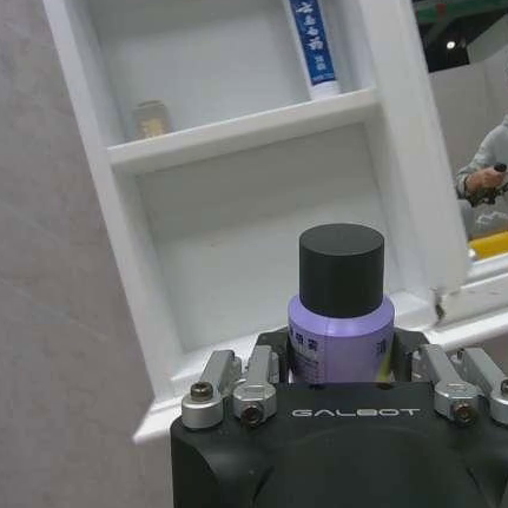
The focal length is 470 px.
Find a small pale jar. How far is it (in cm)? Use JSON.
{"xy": [151, 119], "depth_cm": 43.2}
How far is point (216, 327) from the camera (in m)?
0.483
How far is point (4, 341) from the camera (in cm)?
48.2
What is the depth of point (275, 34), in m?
0.482
